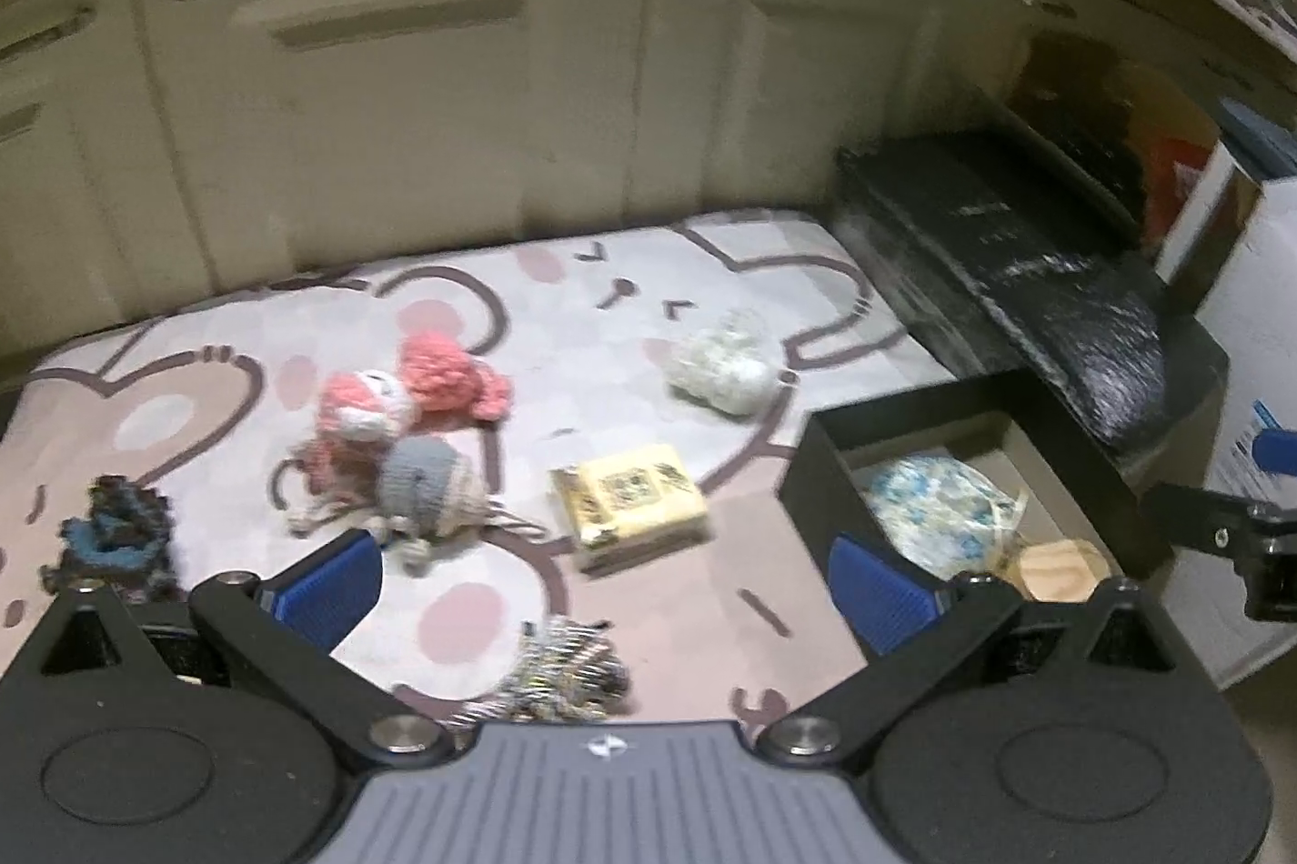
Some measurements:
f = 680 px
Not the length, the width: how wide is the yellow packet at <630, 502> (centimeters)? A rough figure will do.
7 centimeters.
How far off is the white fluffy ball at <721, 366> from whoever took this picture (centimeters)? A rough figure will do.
43 centimeters.
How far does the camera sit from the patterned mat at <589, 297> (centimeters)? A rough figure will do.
51 centimeters.
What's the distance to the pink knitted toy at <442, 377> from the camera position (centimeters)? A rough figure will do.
40 centimeters.
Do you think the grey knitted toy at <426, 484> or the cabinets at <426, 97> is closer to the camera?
The grey knitted toy.
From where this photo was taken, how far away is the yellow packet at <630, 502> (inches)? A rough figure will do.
14 inches.
